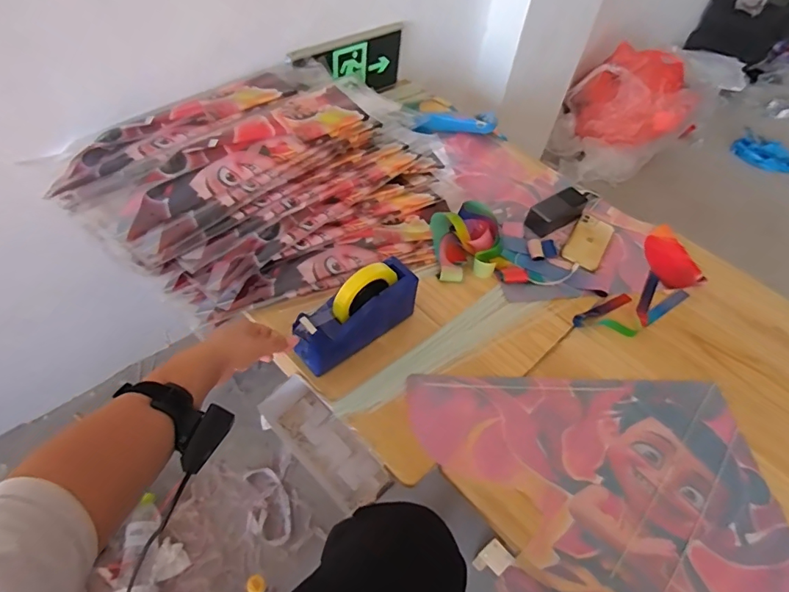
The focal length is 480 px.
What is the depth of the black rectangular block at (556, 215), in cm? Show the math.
Opposite edges: (525, 226), (588, 193)
Actual size across the line of sight ≈ 15.1 cm
Size in pixels = √((588 − 525)² + (226 − 193)²) = 71 px
Distance = focal length × actual size / size in pixels = 480 × 15.1 / 71 = 102.1 cm
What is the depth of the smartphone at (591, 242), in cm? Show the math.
Opposite edges: (602, 220), (579, 266)
Actual size across the line of sight ≈ 10.8 cm
Size in pixels = √((602 − 579)² + (266 − 220)²) = 51 px
Distance = focal length × actual size / size in pixels = 480 × 10.8 / 51 = 101.6 cm
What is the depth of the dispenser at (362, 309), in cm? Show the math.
Opposite edges: (296, 354), (412, 272)
Actual size across the line of sight ≈ 22.0 cm
Size in pixels = √((412 − 296)² + (354 − 272)²) = 142 px
Distance = focal length × actual size / size in pixels = 480 × 22.0 / 142 = 74.4 cm
